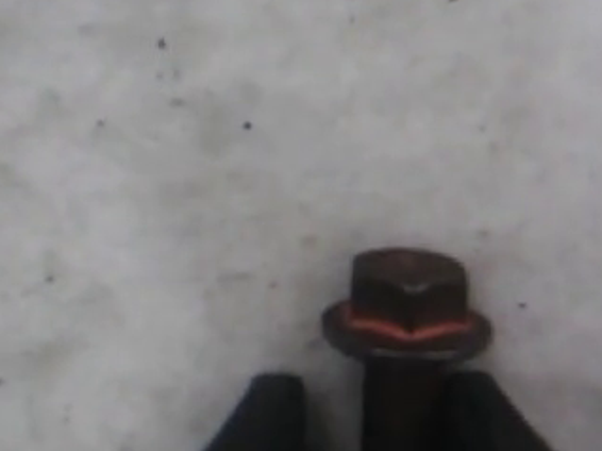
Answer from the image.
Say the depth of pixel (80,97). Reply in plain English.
Measured from the camera, pixel (80,97) is 11.6 cm away.
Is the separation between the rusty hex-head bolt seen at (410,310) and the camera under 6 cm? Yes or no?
No.
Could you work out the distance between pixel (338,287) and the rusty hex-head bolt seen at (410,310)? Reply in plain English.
Measured point to point, pixel (338,287) and the rusty hex-head bolt seen at (410,310) are 1.8 cm apart.
